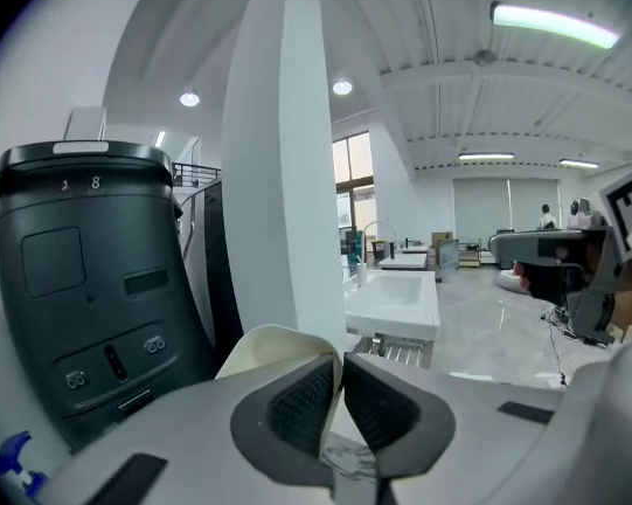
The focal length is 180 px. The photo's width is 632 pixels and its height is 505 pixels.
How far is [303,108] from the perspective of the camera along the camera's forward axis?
0.352m

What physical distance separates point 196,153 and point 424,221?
289.47 inches

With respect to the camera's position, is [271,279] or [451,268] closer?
[271,279]

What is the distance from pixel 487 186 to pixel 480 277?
282.3cm

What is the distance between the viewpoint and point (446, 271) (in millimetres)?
3779

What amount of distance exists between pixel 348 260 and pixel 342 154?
3.882 meters

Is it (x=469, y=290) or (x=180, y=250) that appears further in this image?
(x=469, y=290)

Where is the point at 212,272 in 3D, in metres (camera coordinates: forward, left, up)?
(0.707, 0.447, -0.082)

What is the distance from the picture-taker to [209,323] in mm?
735

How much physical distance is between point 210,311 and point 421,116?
3.499 metres

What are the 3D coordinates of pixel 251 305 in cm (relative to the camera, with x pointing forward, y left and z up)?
(42.5, 16.4, -13.2)

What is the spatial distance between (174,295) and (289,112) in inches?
21.06

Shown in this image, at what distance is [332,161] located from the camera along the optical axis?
0.457 m

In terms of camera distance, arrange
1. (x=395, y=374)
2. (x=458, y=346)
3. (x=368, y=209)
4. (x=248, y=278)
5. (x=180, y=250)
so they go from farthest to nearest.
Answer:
(x=368, y=209)
(x=458, y=346)
(x=180, y=250)
(x=248, y=278)
(x=395, y=374)

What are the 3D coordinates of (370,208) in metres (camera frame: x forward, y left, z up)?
(5.465, -1.751, 1.437)

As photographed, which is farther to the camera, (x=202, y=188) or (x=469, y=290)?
(x=469, y=290)

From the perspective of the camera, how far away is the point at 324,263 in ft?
1.366

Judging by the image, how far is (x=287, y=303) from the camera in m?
0.343

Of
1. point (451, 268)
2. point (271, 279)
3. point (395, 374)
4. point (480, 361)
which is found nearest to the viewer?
point (395, 374)

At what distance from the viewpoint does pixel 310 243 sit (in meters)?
0.374

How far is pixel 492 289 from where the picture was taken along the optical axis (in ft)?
7.106

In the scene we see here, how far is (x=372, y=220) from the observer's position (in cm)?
548.7

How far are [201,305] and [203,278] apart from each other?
0.457 ft
